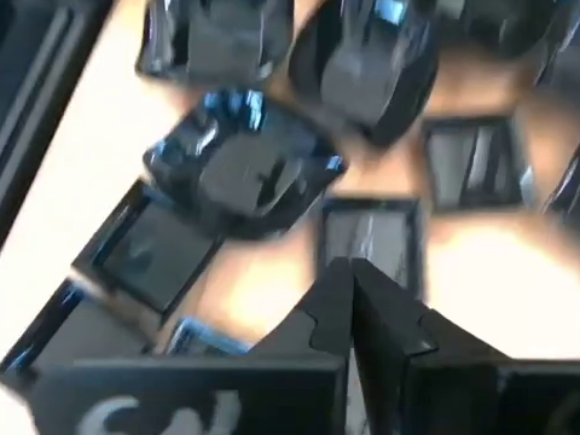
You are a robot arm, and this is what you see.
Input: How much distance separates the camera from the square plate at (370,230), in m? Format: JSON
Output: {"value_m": 0.21}
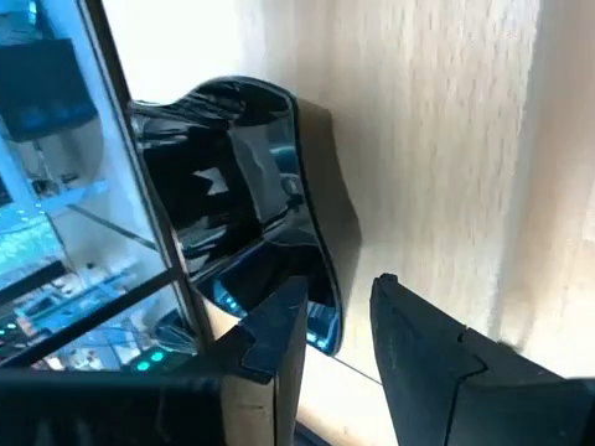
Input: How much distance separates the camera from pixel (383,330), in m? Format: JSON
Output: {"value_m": 0.09}
